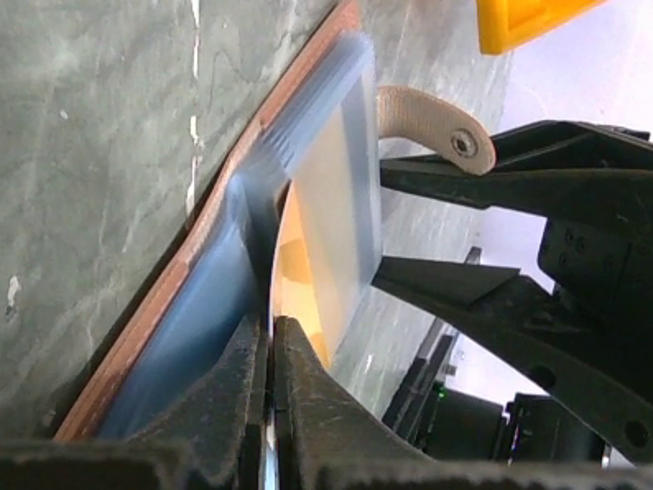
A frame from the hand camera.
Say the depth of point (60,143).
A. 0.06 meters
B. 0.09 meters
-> B
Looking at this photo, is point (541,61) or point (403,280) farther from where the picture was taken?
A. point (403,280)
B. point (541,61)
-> B
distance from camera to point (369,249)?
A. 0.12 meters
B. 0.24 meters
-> B
